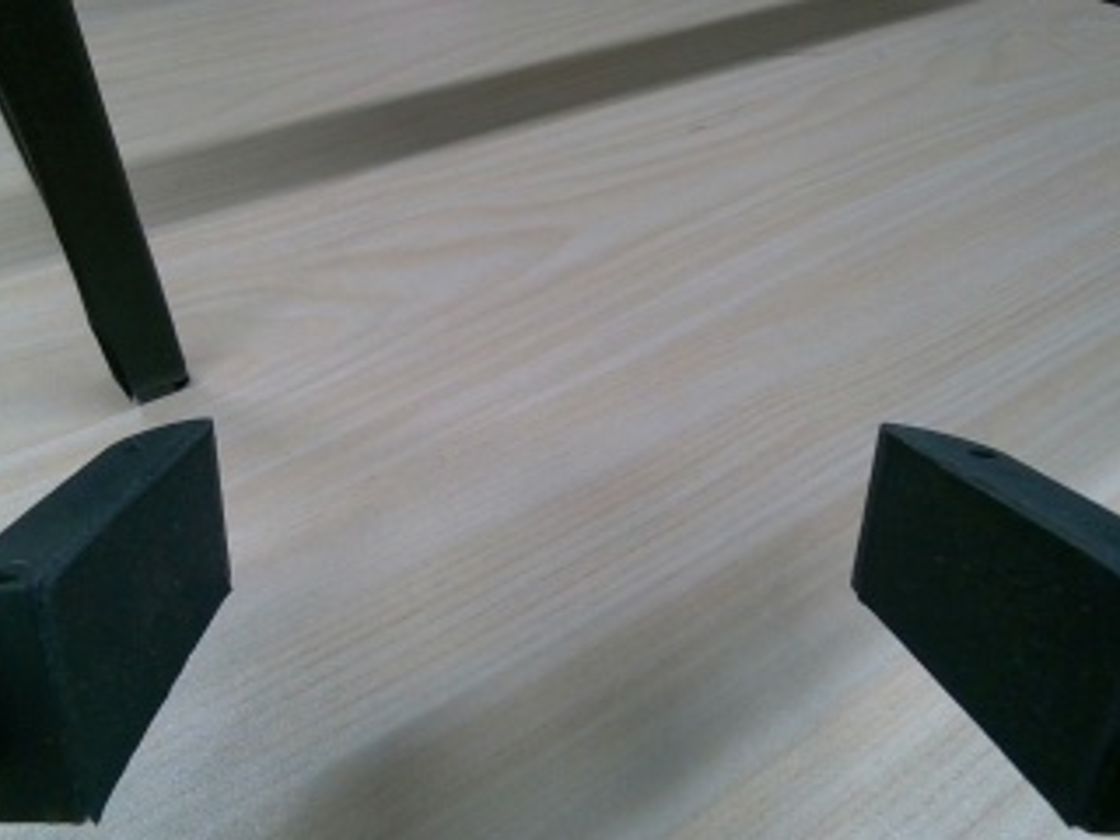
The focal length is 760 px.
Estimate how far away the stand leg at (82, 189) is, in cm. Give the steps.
Physical span ≈ 1.1 cm
Edges: (46, 204), (124, 172)
Span in the image = √((124 - 46)² + (204 - 172)²) = 84 px
Distance = focal length × physical span / span in the image = 760 × 1.1 / 84 = 10.0 cm
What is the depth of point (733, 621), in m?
0.106
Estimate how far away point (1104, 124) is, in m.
0.216
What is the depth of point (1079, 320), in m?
0.154
